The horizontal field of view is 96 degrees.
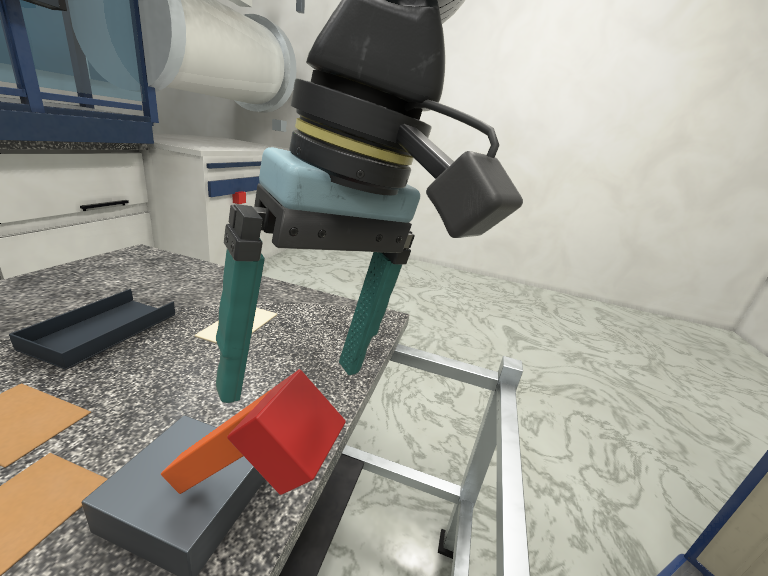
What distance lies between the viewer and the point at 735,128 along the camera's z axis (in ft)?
8.464

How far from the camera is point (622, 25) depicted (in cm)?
256.2

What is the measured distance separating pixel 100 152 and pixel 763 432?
13.106ft

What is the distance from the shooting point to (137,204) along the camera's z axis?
2.365m

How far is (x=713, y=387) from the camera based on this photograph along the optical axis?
7.090 feet

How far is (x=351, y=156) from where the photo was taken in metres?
0.155

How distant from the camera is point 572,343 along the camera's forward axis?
2.436 metres

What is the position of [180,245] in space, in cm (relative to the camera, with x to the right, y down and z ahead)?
(-144.1, -30.1, 246.6)

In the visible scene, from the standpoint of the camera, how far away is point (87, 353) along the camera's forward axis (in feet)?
1.972

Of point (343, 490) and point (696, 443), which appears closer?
point (343, 490)

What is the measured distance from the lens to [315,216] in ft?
0.554

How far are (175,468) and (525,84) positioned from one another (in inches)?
134.07

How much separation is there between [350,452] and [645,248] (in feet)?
10.435

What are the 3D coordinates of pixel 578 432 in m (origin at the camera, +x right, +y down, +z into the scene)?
(0.914, 0.679, 1.636)

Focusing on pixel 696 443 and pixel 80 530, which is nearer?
pixel 80 530

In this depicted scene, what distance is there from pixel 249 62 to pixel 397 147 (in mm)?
3106

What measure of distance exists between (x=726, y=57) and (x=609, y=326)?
6.758ft

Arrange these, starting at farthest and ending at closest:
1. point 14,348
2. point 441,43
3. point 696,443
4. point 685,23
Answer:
point 685,23 > point 696,443 > point 14,348 > point 441,43

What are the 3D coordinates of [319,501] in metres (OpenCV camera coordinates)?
(-0.171, 0.565, 0.922)

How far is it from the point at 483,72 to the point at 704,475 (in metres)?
3.016

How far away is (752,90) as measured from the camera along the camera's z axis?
2.483m

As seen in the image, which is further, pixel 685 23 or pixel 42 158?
pixel 685 23

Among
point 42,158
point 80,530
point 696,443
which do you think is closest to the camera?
point 80,530
